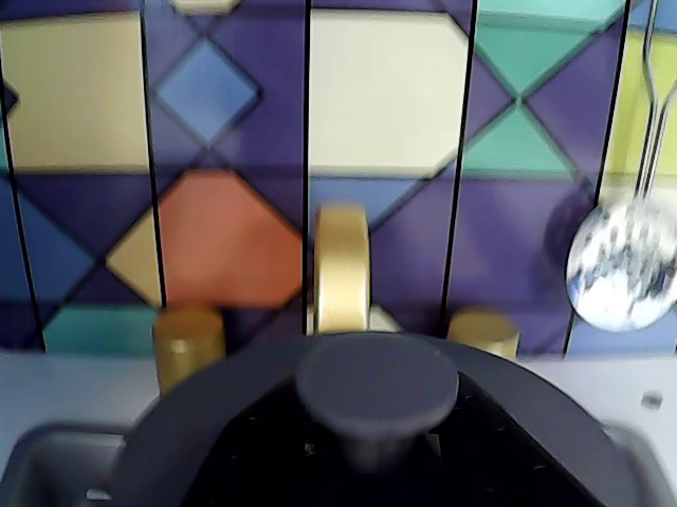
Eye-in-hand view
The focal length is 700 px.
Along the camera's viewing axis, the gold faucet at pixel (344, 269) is 19.5 cm out.
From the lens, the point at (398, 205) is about 26.5 cm away.
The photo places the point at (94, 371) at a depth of 28.7 cm.
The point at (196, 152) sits 25.2 cm from the camera.
